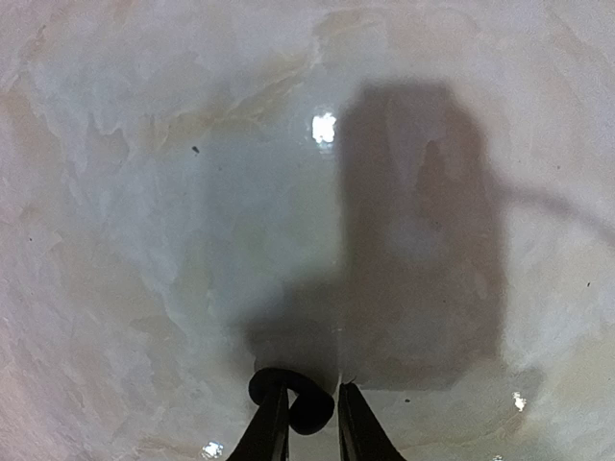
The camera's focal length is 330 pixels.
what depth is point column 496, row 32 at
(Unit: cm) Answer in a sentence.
The z-distance from the camera to point column 496, row 32 is 6.7 cm.
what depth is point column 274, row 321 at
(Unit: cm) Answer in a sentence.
The z-distance from the camera to point column 274, row 321 is 9.8 cm.
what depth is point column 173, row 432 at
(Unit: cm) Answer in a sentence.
The z-distance from the camera to point column 173, row 432 is 12.4 cm.
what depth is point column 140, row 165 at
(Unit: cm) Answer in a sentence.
The z-distance from the camera to point column 140, row 165 is 9.3 cm.
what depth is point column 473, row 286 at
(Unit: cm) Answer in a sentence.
The z-distance from the camera to point column 473, row 286 is 8.5 cm.
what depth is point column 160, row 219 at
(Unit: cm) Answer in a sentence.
The z-distance from the camera to point column 160, row 219 is 9.6 cm.
